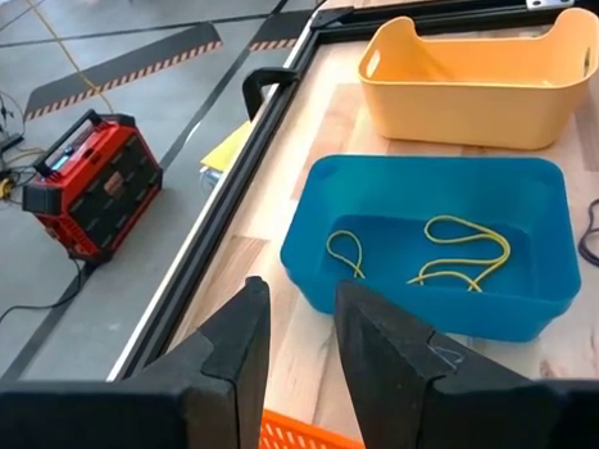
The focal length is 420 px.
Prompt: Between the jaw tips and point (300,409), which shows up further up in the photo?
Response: the jaw tips

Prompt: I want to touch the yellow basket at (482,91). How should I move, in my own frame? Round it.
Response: right: 0.18 meters / up: 0.04 meters / forward: 0.28 meters

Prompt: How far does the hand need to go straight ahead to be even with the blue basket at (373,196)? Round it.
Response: 0.27 meters

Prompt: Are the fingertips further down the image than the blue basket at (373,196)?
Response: yes

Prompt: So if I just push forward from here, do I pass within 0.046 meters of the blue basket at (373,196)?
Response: no

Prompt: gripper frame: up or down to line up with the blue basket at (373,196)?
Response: down

